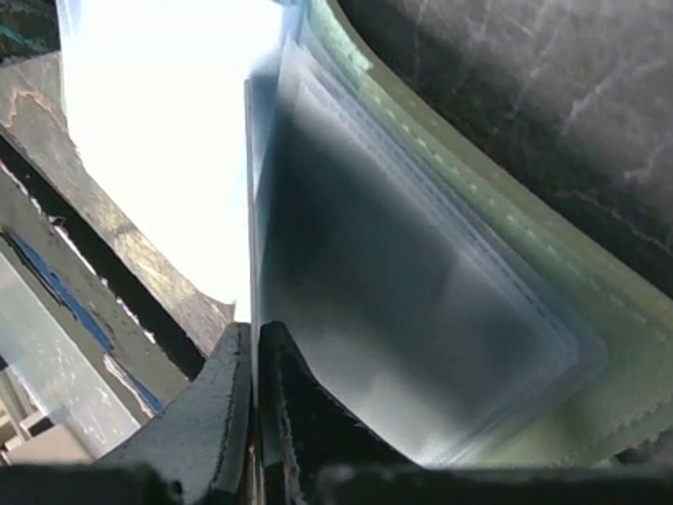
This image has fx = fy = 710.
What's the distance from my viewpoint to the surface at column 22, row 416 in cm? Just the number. 85.0
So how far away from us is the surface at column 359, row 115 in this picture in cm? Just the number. 11.2
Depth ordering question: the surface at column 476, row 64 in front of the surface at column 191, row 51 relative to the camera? yes
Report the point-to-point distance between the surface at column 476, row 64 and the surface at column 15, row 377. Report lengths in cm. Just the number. 80.8
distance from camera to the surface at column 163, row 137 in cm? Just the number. 15.9
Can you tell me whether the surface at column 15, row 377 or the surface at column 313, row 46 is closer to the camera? surface at column 313, row 46
